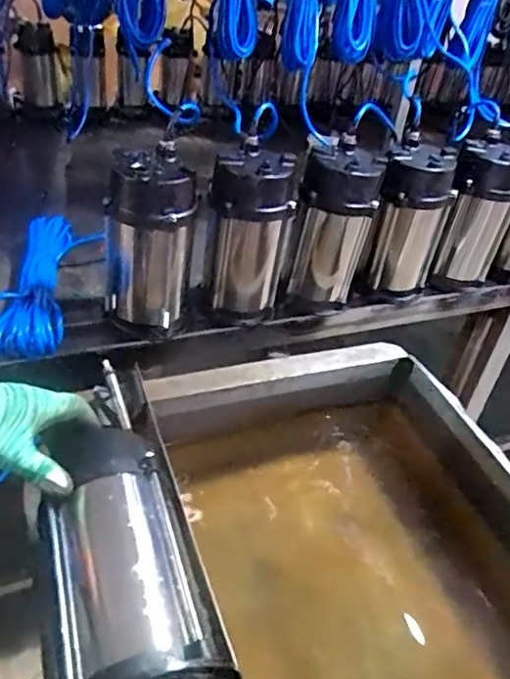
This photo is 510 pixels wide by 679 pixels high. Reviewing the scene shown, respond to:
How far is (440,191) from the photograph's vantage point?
87.8 centimetres

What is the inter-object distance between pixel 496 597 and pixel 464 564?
5.4cm

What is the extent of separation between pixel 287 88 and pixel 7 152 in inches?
30.60

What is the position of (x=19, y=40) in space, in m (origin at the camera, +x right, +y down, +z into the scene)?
(-0.588, -0.746, 1.399)

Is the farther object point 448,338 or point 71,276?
point 448,338

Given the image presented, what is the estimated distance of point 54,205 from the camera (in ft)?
4.179

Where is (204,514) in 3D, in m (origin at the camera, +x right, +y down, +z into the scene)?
(-0.073, 0.249, 0.820)

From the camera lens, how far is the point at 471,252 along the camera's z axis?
3.529 feet

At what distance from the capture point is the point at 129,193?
714 mm

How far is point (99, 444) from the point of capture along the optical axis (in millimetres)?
549

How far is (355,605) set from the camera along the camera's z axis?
0.750 metres

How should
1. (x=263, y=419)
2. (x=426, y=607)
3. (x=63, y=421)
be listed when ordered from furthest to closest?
1. (x=263, y=419)
2. (x=426, y=607)
3. (x=63, y=421)

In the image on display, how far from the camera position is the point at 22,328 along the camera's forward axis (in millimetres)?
763

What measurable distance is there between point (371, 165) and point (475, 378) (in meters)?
0.641

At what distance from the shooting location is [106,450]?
0.542 m

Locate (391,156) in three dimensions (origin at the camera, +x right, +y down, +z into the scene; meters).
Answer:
(0.211, -0.285, 0.883)

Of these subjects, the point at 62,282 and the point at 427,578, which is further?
the point at 62,282

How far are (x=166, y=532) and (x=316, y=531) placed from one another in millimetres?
357

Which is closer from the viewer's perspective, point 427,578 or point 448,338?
point 427,578

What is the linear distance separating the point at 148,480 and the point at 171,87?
1.361 metres

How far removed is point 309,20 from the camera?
0.994 metres

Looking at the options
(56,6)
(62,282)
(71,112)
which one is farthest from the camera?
(71,112)

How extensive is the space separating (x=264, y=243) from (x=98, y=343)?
1.015ft
